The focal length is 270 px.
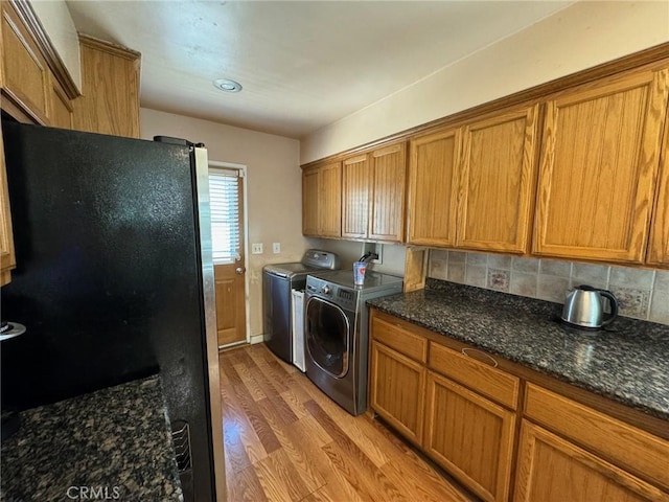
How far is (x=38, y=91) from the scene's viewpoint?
98 cm

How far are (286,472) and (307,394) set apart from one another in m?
0.72

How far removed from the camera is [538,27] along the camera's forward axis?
1.29m

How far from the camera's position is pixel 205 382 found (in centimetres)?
107

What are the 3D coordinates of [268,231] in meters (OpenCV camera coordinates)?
(-0.76, -0.22, 3.16)

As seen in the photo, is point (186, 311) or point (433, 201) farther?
point (433, 201)

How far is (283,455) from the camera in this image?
1725mm

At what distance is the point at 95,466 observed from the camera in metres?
0.63

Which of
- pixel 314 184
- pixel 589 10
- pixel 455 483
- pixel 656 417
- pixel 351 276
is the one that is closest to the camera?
pixel 656 417

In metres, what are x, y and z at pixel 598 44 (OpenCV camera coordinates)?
(1.10, -0.86, 1.14)

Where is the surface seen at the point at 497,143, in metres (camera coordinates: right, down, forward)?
(0.89, -0.59, 1.50)

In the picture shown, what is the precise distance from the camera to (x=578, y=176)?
1246 millimetres

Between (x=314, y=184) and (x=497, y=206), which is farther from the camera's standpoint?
(x=314, y=184)

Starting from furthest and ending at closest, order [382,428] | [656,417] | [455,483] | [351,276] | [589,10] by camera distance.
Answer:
[351,276]
[382,428]
[455,483]
[589,10]
[656,417]

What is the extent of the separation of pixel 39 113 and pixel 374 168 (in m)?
1.89

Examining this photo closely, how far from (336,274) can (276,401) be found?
1155 millimetres

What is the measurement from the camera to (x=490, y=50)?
1463mm

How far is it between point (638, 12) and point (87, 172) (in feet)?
6.69

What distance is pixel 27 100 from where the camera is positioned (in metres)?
0.88

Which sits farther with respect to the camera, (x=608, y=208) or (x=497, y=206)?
(x=497, y=206)

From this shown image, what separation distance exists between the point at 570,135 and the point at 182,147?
1.65 metres

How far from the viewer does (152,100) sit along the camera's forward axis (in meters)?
2.25

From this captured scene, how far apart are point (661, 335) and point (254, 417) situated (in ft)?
7.94
